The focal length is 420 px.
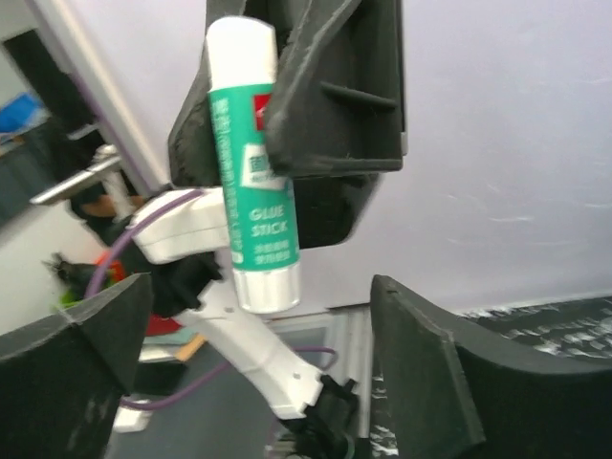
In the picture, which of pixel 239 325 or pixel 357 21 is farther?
pixel 239 325

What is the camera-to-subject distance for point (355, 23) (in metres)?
0.15

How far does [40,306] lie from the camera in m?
1.81

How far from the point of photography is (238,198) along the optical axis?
4.12 inches

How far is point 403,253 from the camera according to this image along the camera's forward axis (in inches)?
29.62

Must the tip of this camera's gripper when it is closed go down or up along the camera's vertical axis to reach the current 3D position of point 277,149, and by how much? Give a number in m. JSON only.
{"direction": "up", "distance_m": 0.037}

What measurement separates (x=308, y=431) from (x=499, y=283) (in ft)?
1.46

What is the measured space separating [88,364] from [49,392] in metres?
0.02

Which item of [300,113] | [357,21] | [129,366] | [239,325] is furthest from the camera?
[239,325]

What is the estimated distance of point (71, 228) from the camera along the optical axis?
6.479 ft

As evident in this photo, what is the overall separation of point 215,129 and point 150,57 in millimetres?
612

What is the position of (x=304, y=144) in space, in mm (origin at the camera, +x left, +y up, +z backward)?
(1, 20, -100)

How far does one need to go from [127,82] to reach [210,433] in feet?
1.99

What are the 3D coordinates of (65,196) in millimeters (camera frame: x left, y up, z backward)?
(518, 71, -858)

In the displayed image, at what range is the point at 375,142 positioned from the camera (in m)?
0.15

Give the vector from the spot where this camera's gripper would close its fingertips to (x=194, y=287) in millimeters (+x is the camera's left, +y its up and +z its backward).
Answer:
(108, -46, -309)

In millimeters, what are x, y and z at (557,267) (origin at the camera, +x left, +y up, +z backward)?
(-419, -63, -714)

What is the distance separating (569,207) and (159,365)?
0.83m

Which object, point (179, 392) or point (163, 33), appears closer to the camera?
point (163, 33)

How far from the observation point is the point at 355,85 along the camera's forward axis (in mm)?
151

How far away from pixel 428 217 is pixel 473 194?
0.08 meters

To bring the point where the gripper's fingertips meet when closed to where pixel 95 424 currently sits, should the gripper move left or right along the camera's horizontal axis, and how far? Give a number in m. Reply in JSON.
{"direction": "left", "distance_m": 0.036}

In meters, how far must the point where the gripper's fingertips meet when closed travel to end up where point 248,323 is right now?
0.36

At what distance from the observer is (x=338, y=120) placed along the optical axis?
5.00 inches

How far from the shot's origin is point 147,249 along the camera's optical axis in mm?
405

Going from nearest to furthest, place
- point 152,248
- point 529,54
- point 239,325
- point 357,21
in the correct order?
point 357,21, point 152,248, point 239,325, point 529,54

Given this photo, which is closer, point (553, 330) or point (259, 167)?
point (259, 167)
